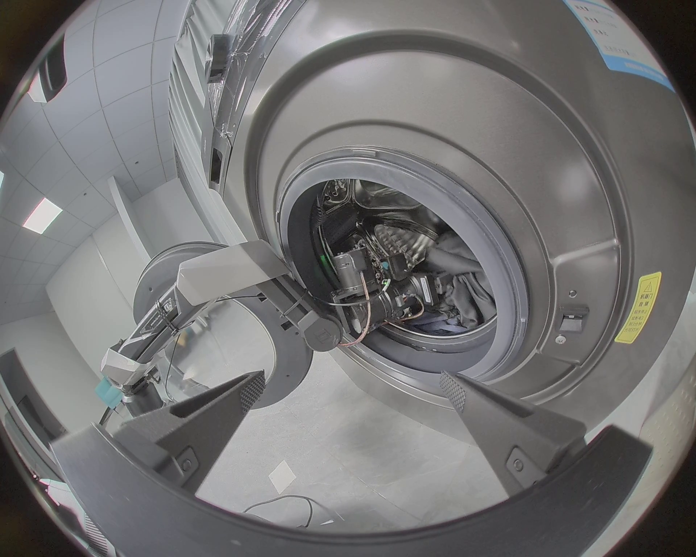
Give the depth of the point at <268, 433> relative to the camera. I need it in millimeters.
Estimated at 596 millimeters.
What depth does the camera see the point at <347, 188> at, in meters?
It's roughly 0.478 meters from the lens.
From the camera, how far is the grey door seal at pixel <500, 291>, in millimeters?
104 millimeters.
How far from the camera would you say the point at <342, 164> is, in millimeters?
The point at <342, 164> sits about 125 millimeters away.
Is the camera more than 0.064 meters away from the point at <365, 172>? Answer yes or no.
yes
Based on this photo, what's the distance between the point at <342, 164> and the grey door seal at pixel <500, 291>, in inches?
Approximately 5.5 inches.
